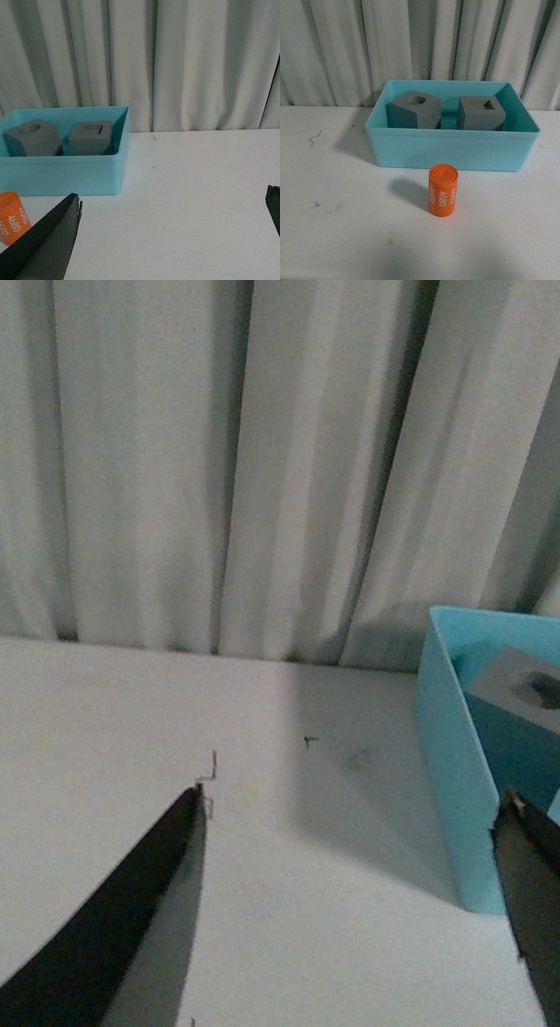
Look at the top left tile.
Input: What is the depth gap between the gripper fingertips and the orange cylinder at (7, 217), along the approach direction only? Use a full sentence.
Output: Moving straight along its axis, the tool tip reaches the level of the orange cylinder at (7, 217) after 6.5 inches.
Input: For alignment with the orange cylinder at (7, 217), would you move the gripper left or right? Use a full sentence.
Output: To reach the orange cylinder at (7, 217), the hand has to go left.
